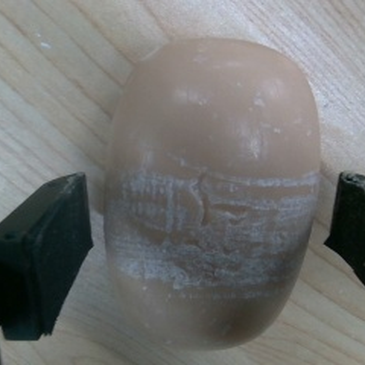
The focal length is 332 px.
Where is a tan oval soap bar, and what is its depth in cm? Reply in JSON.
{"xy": [213, 190], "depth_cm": 7.4}
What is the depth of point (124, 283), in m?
0.09
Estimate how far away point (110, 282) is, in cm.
11.9
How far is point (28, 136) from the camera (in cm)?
10.4
